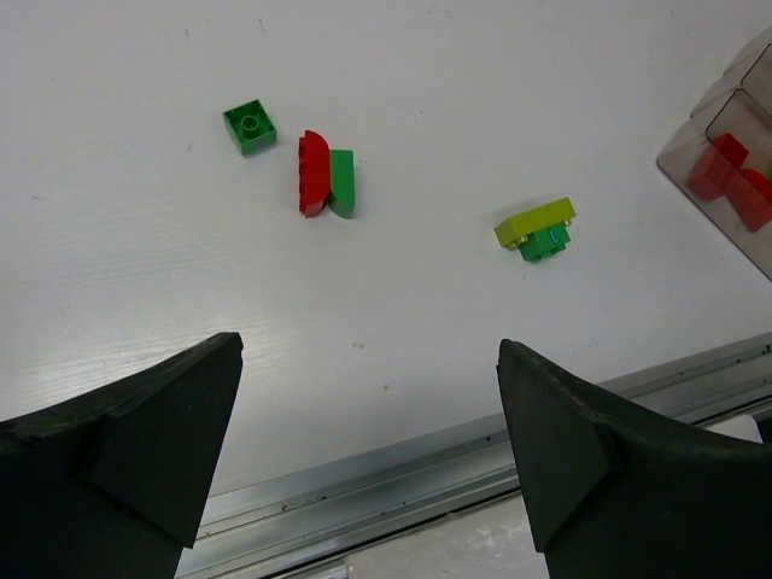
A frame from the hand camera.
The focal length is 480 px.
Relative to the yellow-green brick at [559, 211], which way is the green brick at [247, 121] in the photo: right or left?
Left
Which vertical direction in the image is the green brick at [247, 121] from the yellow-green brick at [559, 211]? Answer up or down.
Up
